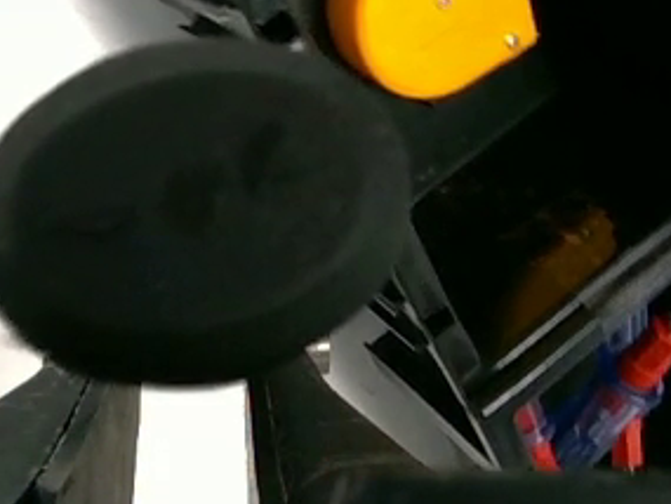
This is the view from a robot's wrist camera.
Would you say the spot at (267, 396) is behind the spot at (512, 425), depth-wise, from the camera's view?
(A) Yes
(B) No
(B) No

depth from camera for the spot at (479, 184)
(A) 18.2 inches
(B) 27.8 inches
(C) 42.5 inches
(D) 11.9 inches
(D) 11.9 inches

Tell me the distance between the camera and the spot at (443, 210).
(A) 11.8 inches
(B) 6.7 inches
(A) 11.8 inches

Give the depth of the spot at (490, 349) relative to the camera.
(A) 13.7 inches
(B) 9.7 inches
(B) 9.7 inches

What's the z-distance of the spot at (667, 227) from the camera?
(A) 10.2 inches
(B) 17.7 inches
(A) 10.2 inches

Tell me the distance from the viewpoint to the spot at (575, 264).
(A) 10.2 inches
(B) 6.5 inches
(A) 10.2 inches

